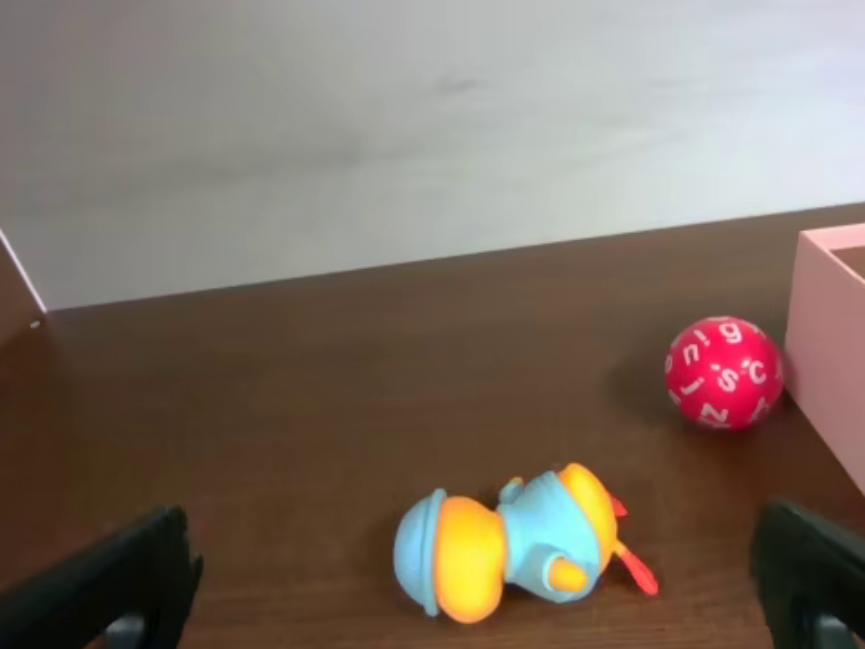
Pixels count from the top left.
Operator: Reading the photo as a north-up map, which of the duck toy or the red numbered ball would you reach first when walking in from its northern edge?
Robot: the red numbered ball
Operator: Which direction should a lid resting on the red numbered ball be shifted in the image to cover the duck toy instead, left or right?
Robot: left
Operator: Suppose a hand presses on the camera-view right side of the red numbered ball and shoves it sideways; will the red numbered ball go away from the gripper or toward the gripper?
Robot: toward the gripper
